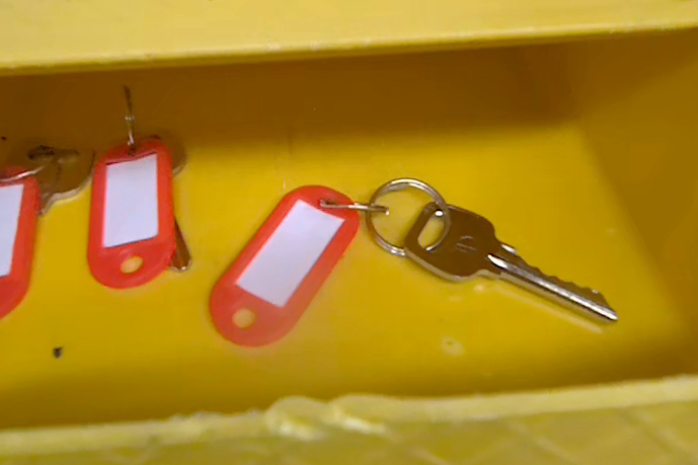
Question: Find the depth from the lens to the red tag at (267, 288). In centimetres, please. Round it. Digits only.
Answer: 16

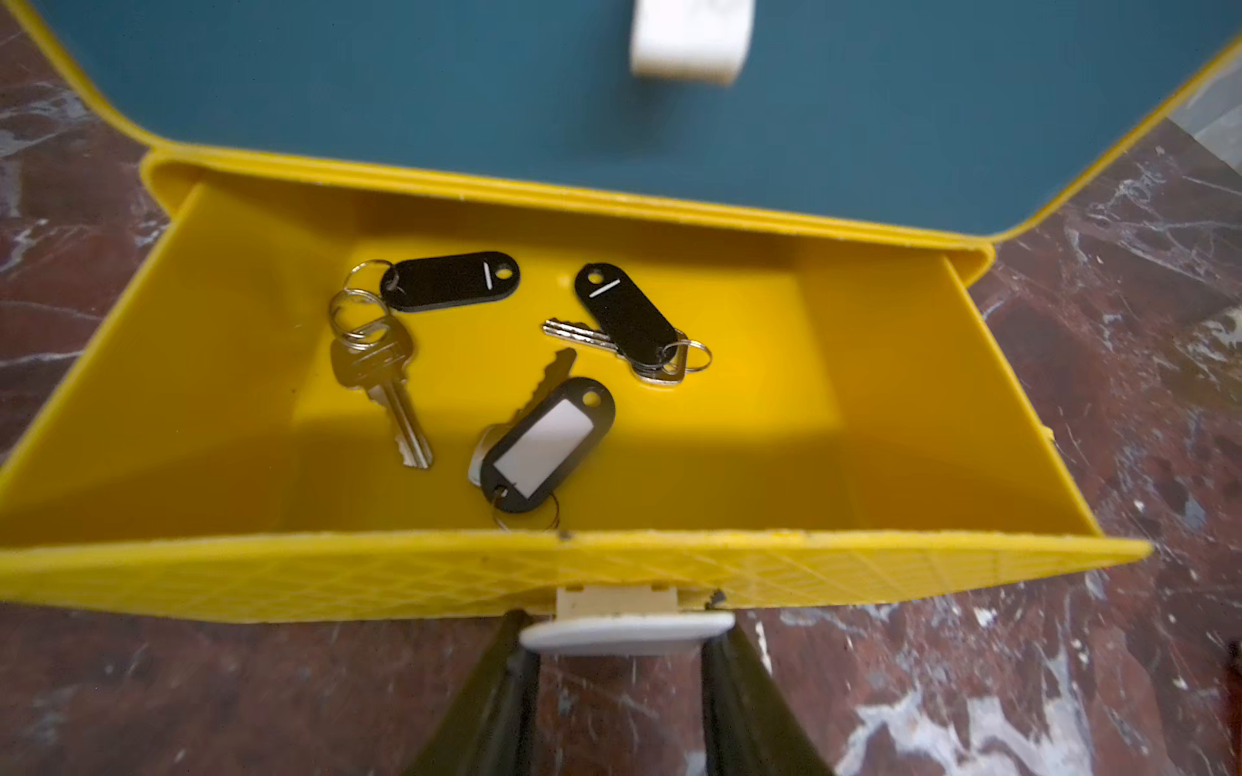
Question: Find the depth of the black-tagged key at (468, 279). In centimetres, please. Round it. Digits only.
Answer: 16

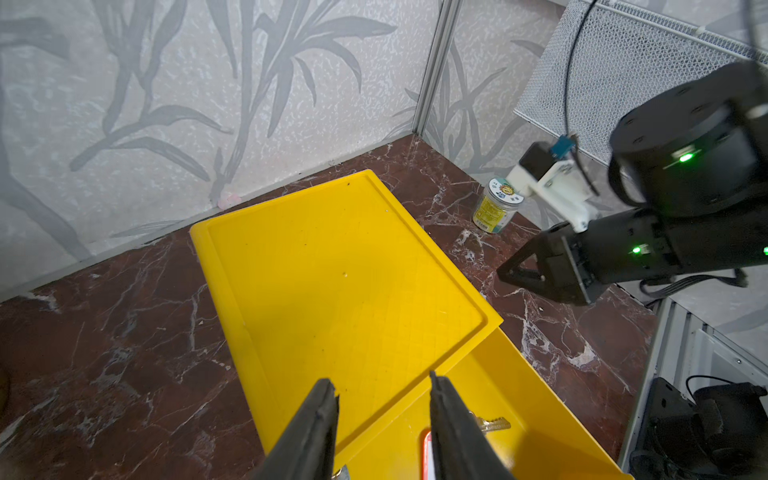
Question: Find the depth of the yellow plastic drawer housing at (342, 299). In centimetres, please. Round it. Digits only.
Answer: 21

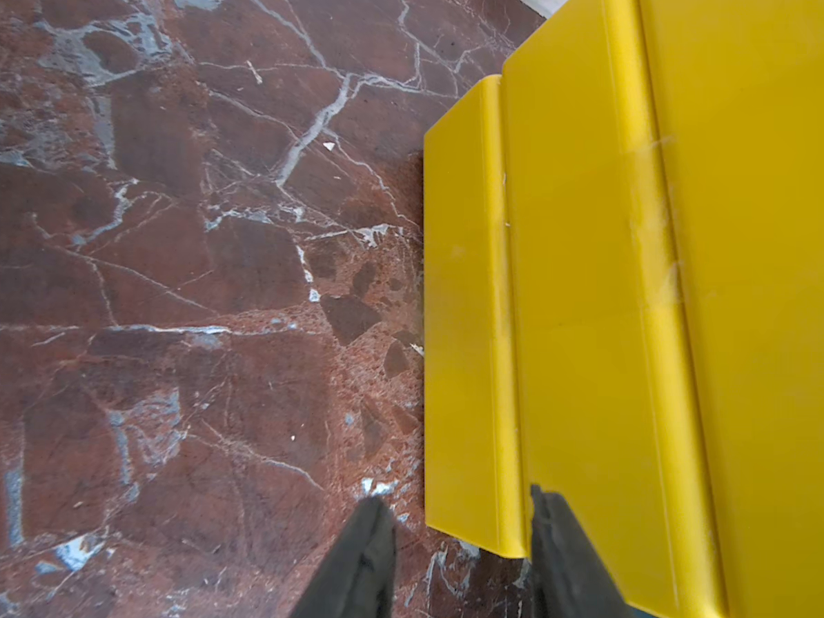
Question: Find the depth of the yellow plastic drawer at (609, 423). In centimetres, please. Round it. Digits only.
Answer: 14

